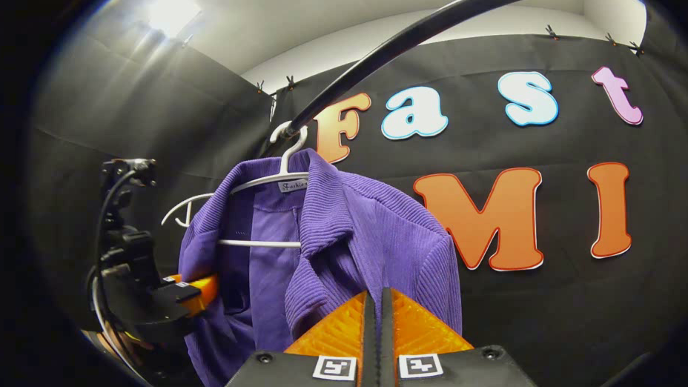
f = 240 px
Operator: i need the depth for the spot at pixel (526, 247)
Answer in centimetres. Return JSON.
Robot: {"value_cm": 46.7}
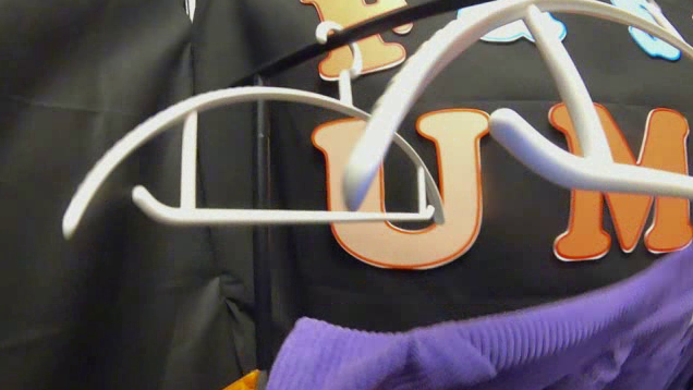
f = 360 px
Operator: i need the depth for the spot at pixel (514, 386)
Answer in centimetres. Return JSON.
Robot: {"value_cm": 12.6}
